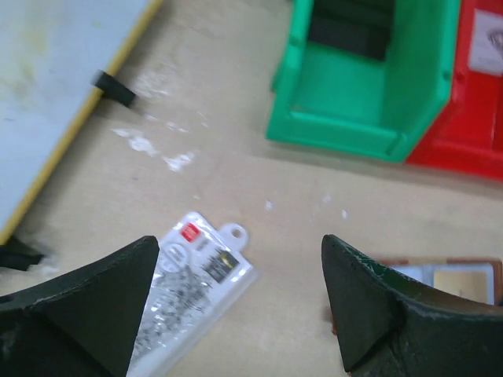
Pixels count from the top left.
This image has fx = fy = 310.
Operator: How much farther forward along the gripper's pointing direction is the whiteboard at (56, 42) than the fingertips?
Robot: 0.143 m
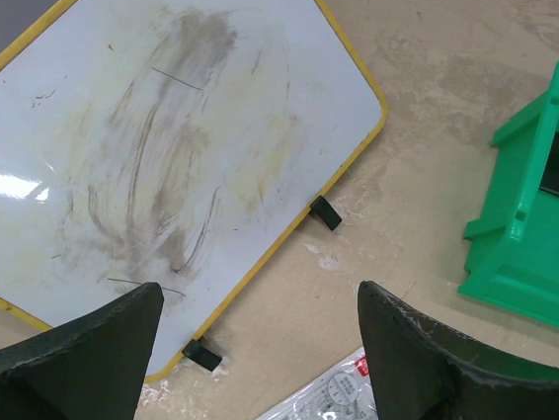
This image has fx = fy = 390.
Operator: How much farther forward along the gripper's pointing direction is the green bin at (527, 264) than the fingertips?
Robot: 0.113 m
